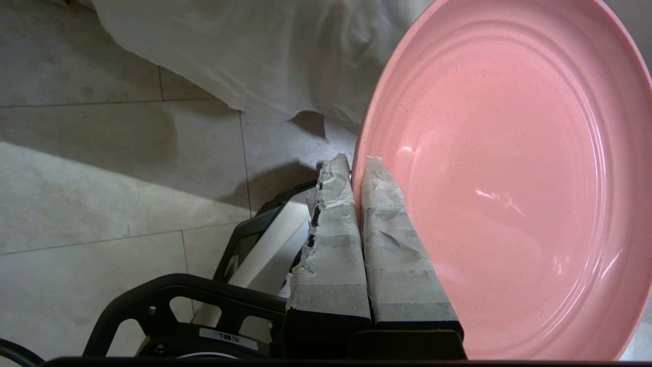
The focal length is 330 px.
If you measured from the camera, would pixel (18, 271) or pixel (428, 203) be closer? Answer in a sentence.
That would be pixel (428, 203).

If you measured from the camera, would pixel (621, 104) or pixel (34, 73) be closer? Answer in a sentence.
That would be pixel (621, 104).

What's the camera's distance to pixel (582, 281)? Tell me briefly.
7.2 inches.

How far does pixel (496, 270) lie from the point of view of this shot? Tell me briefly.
Roughly 6.9 inches.

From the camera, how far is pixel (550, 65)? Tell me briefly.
Roughly 6.8 inches.

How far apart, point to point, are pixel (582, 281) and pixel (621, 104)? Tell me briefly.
About 3.8 inches.

